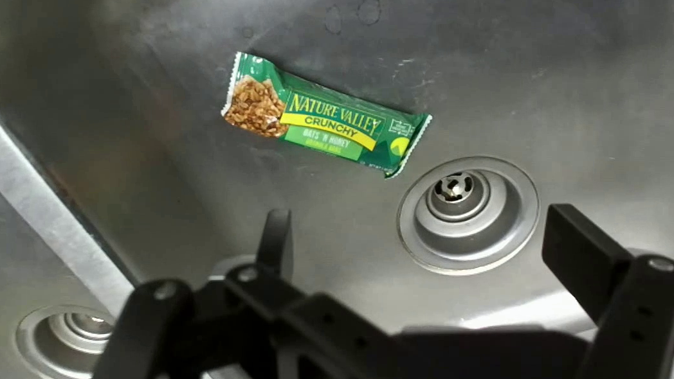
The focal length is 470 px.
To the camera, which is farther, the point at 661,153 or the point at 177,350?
the point at 661,153

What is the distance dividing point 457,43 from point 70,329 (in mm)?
442

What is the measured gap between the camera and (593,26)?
30.3 centimetres

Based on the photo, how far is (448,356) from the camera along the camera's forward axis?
0.290ft

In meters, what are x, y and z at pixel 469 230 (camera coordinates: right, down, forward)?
(0.116, 0.036, 0.416)

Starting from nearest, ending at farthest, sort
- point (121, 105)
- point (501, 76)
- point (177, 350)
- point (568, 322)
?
point (177, 350), point (121, 105), point (501, 76), point (568, 322)

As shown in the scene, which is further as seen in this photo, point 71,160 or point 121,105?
point 121,105

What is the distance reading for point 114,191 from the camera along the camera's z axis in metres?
0.246

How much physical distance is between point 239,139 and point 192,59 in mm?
64

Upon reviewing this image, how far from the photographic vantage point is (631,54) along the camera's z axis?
12.36 inches

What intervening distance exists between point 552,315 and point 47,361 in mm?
478

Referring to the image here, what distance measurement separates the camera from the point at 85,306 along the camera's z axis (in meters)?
0.421

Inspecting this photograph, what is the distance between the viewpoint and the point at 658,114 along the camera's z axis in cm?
33.4

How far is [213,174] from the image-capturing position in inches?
13.72

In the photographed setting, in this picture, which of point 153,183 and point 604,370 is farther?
point 153,183

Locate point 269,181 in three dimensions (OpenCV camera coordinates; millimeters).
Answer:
(-51, -6, 356)

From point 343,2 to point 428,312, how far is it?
0.291m

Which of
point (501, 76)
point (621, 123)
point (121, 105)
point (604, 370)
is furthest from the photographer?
point (621, 123)

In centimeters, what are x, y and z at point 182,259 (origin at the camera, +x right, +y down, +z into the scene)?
(-9.5, 4.3, 28.8)

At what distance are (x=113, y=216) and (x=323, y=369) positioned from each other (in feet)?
0.623

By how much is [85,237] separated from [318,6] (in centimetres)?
18.7

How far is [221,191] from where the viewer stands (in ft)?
1.170

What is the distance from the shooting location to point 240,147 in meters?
0.339
